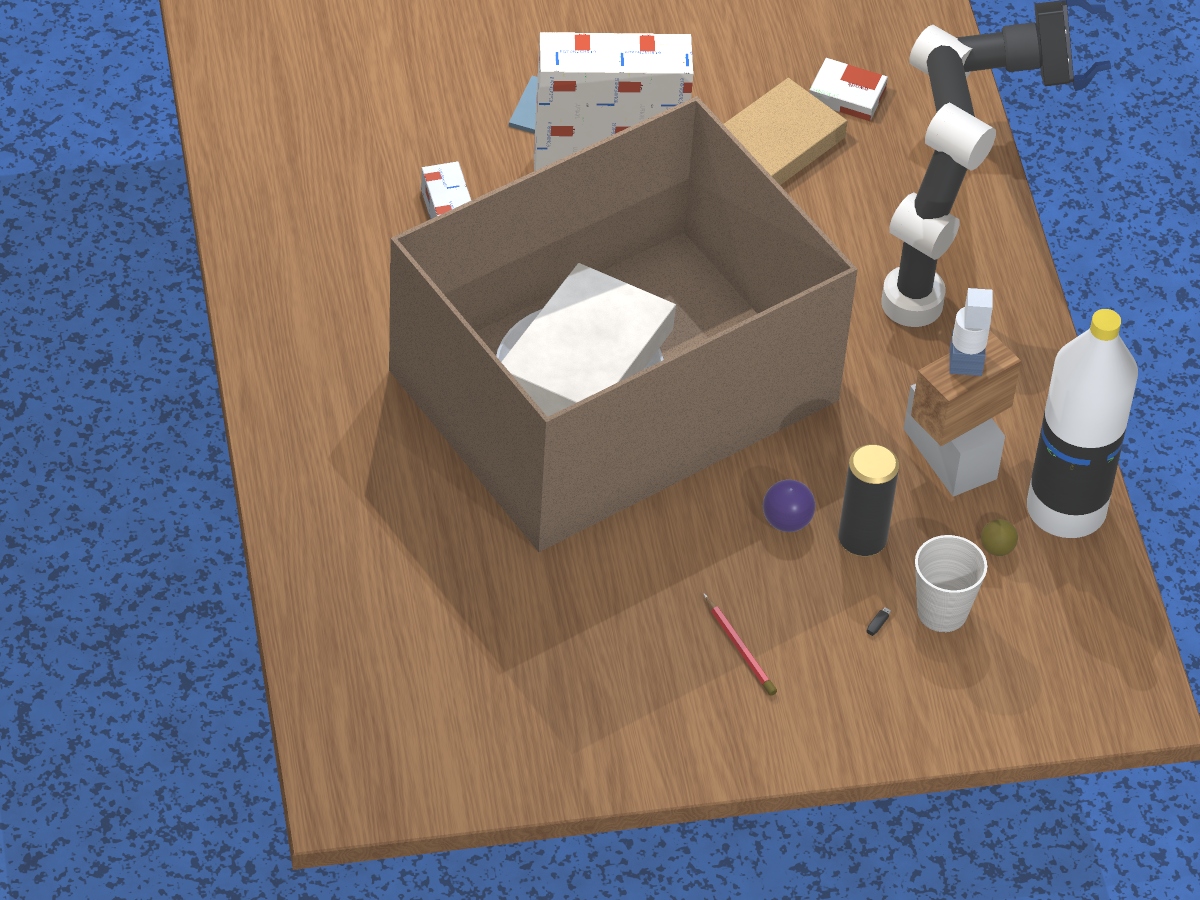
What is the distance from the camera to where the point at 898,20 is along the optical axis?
16.541ft

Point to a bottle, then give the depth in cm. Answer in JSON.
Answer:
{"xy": [1083, 430], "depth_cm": 441.5}

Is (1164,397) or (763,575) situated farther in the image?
(1164,397)

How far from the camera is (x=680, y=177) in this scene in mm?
4725

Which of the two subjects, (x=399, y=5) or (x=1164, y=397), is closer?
(x=399, y=5)

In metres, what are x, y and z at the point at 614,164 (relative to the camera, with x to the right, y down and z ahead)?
(0.016, -0.314, 4.631)

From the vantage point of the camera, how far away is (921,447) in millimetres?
4615

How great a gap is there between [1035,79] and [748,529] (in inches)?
66.16

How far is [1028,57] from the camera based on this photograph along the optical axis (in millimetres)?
4801

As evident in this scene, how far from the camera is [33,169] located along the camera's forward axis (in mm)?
5836

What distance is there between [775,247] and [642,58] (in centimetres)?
26.9

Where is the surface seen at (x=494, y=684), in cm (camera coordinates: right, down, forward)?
(-11.0, 24.5, 439.7)

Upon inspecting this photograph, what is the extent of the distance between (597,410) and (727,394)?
193 mm

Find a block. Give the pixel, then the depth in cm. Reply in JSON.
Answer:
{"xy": [964, 395], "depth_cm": 448.5}

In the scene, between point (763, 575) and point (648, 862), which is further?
point (648, 862)

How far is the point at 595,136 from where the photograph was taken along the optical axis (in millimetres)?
4762

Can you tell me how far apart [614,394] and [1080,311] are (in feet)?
5.013

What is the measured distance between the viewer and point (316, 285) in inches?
186.38

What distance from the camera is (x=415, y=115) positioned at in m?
4.907
